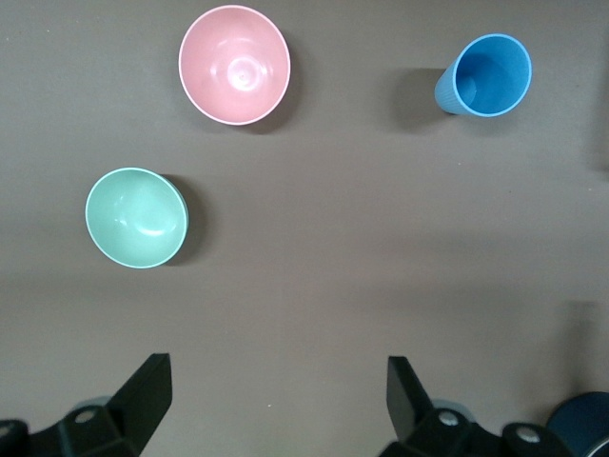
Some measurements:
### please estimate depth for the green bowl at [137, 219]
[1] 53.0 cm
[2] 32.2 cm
[1]

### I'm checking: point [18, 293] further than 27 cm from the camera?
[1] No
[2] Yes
[2]

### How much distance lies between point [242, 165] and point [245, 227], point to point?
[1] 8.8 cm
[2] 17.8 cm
[1]

